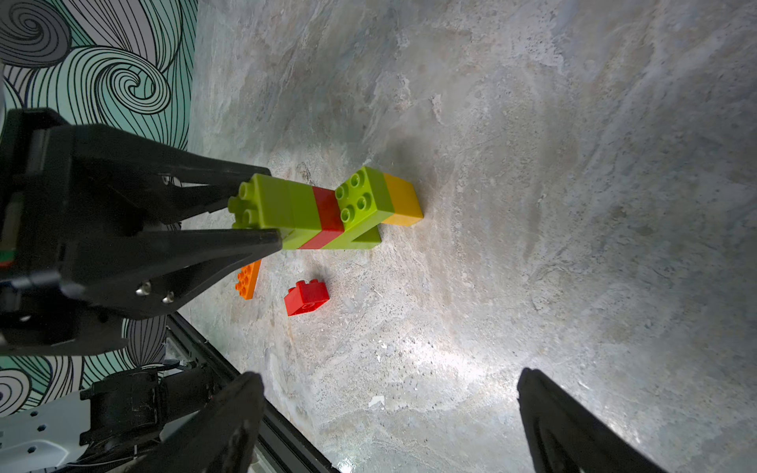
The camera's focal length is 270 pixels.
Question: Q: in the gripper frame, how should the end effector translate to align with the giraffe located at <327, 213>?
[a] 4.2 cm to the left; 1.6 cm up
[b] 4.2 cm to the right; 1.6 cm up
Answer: a

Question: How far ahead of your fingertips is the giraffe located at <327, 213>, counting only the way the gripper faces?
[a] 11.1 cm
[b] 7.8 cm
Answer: a

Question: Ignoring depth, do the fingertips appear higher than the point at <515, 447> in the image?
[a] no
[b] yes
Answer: b

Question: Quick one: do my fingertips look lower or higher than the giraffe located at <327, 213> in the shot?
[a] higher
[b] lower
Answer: b

